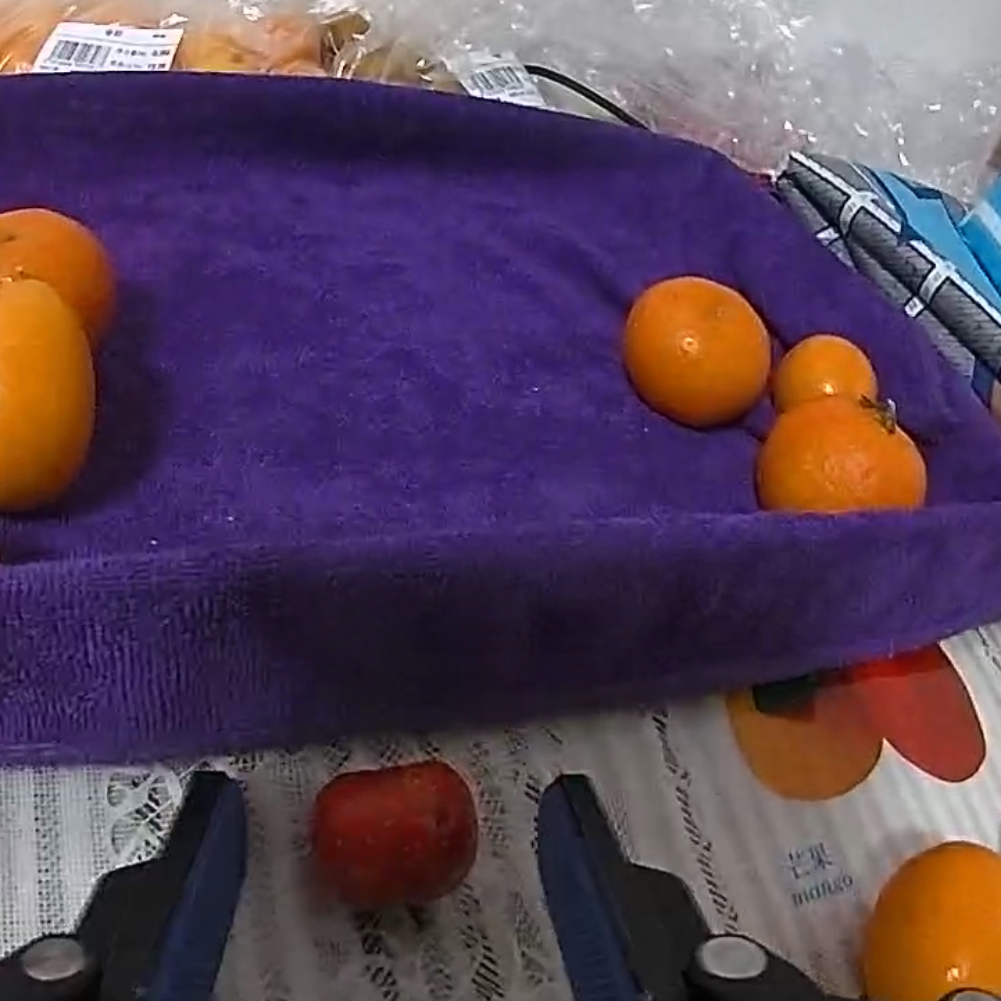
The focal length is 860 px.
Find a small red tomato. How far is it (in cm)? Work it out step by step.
Pixel: (392, 833)
Endpoints: (313, 849), (476, 824)
Size in pixels = sqrt((476 - 313)^2 + (849 - 824)^2) = 165 px
Physical size ≈ 2.3 cm
Distance = focal length * physical size / size in pixels = 860 * 2.3 / 165 = 12.0 cm
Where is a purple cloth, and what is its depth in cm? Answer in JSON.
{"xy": [376, 489], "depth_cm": 17.5}
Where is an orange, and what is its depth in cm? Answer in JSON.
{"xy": [693, 345], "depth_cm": 19.8}
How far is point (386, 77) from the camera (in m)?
0.292
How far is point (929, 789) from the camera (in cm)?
16.1
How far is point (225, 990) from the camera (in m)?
0.110
